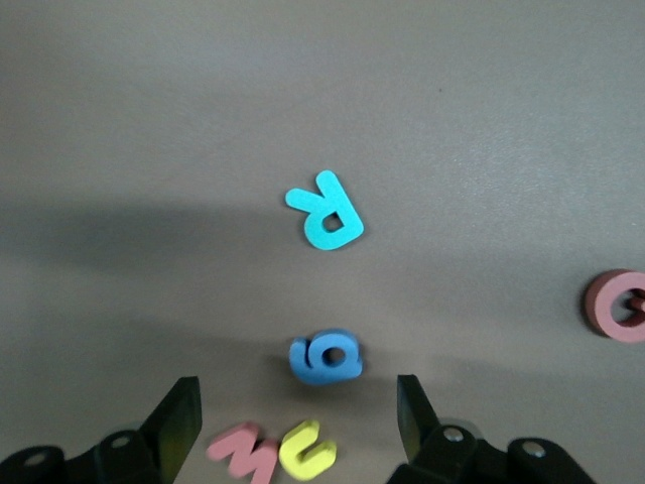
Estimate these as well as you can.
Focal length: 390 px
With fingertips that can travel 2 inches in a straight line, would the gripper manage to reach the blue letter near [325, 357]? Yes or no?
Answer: yes
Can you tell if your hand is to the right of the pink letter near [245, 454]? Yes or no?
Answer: yes
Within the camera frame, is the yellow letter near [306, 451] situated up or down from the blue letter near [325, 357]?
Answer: down
